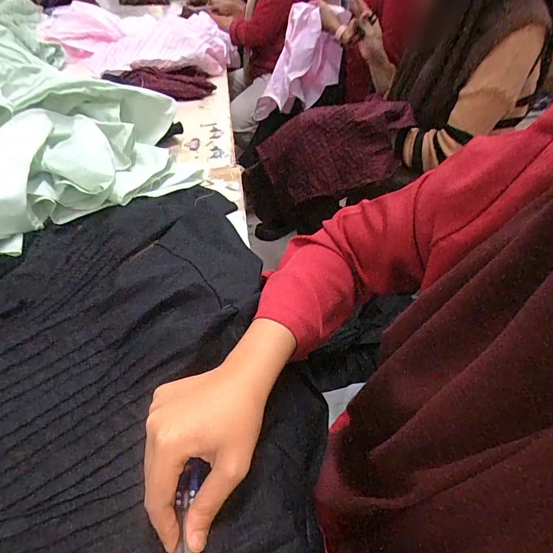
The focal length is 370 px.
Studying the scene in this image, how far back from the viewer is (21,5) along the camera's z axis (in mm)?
1284

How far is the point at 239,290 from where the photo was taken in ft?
1.316

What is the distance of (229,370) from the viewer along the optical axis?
0.900 ft

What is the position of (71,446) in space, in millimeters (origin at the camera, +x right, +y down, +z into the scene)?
(-171, 142, 295)

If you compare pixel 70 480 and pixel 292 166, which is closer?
pixel 70 480

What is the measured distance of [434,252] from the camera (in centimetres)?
27.3

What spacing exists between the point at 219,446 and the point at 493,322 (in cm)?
19.1

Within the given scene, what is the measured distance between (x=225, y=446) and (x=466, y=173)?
24.3cm

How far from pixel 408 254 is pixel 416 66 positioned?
3.109 feet

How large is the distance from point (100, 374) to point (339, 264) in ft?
0.830

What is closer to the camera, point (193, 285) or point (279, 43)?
point (193, 285)

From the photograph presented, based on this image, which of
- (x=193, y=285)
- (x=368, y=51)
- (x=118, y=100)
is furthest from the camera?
(x=368, y=51)

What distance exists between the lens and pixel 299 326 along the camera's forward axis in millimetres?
315

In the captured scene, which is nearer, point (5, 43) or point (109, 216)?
point (109, 216)

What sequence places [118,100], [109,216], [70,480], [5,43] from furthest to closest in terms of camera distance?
[5,43]
[118,100]
[109,216]
[70,480]

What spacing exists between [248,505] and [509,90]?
36.96 inches

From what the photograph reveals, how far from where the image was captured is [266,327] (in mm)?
309

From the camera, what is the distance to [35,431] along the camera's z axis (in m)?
0.302

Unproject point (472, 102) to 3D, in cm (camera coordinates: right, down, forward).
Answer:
(43.0, -38.1, 83.4)

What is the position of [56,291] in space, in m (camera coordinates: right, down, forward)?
(-0.269, 0.019, 0.439)

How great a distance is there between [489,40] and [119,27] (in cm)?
122.1

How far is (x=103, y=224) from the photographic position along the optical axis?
52.0 centimetres

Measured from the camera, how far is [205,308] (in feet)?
1.219
